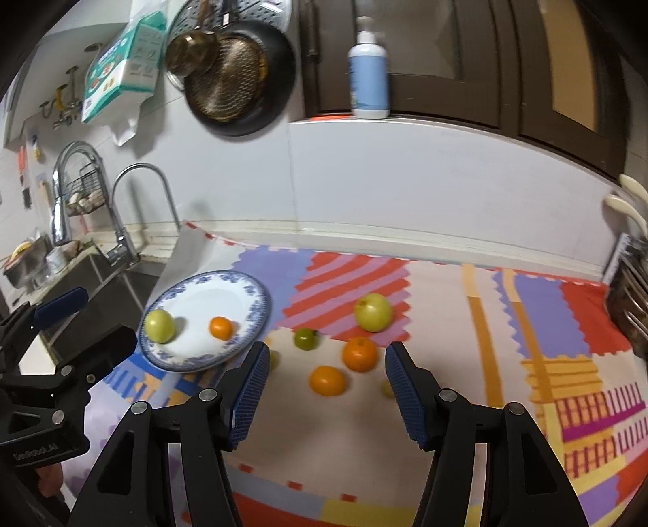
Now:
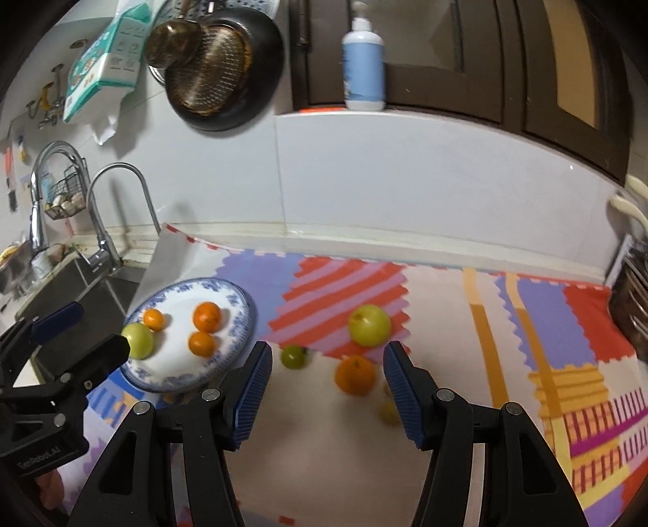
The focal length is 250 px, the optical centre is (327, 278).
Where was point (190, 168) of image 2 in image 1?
[208, 169]
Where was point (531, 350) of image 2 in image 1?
[524, 339]
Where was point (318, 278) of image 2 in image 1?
[328, 271]
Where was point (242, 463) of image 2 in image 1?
[256, 433]
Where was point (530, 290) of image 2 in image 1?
[526, 285]
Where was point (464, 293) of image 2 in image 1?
[462, 286]
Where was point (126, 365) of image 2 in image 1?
[147, 349]
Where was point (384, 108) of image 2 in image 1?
[388, 115]
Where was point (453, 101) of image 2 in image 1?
[452, 108]
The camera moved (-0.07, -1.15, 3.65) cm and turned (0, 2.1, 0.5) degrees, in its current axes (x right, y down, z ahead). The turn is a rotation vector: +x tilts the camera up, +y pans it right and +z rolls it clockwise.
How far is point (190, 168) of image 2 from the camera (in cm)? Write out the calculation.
In image 1: (208, 169)
Lens distortion: too large to triangulate
Depth ~ 39.3 cm
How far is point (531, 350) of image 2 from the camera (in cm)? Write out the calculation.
In image 1: (524, 339)
Lens distortion: too large to triangulate
Depth ~ 25.0 cm
